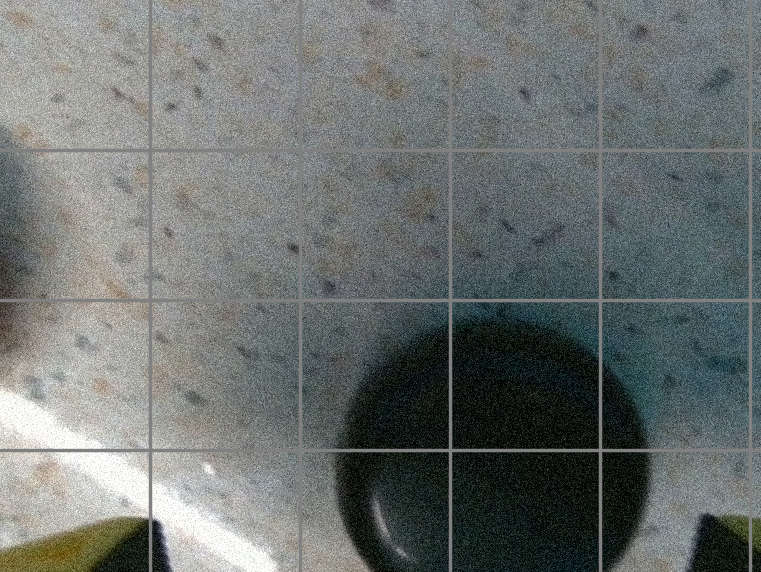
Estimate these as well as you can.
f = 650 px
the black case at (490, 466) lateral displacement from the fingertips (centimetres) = right by 0.9
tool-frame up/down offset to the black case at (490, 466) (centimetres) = up by 0.8
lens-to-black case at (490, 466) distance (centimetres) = 9.7
